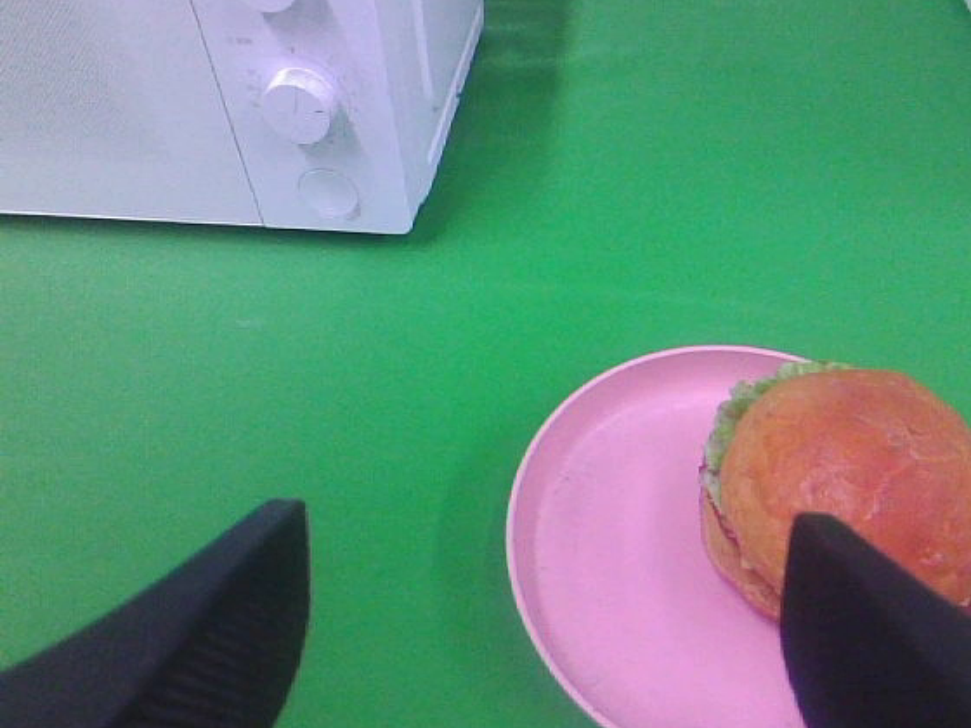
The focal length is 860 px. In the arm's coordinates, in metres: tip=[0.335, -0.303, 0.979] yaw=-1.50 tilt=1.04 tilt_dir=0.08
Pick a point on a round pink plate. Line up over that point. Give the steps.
Round pink plate: at (607, 546)
Spot straight below the gripper: below the image
Error right in the image ≈ 0.029 m
Error up in the image ≈ 0.120 m
Image right, in the arm's axes = (cos(yaw), sin(yaw)) = (cos(-1.50), sin(-1.50)) = (0.071, -0.997)
Image up, in the arm's axes = (-sin(yaw), cos(yaw)) = (0.997, 0.071)
Move = error right × image right + error up × image up = 0.029 × (0.071, -0.997) + 0.120 × (0.997, 0.071) = (0.122, -0.020) m
Target = tip + move = (0.335, -0.303) + (0.122, -0.020) = (0.457, -0.323) m
Distance to move = √(0.122² + (-0.020)²) = 0.124 m
Lined up before the move (within 0.02 m)? 0.124 ≥ 0.02, so no
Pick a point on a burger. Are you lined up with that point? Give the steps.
Burger: at (852, 475)
Spot straight below the gripper: below the image
Error right in the image ≈ 0.109 m
Error up in the image ≈ 0.103 m
Image right, in the arm's axes = (cos(yaw), sin(yaw)) = (cos(-1.50), sin(-1.50)) = (0.071, -0.997)
Image up, in the arm's axes = (-sin(yaw), cos(yaw)) = (0.997, 0.071)
Move = error right × image right + error up × image up = 0.109 × (0.071, -0.997) + 0.103 × (0.997, 0.071) = (0.110, -0.101) m
Target = tip + move = (0.335, -0.303) + (0.110, -0.101) = (0.445, -0.404) m
Distance to move = √(0.110² + (-0.101)²) = 0.149 m
Lined up (within 0.02 m)? 0.149 ≥ 0.02, so no
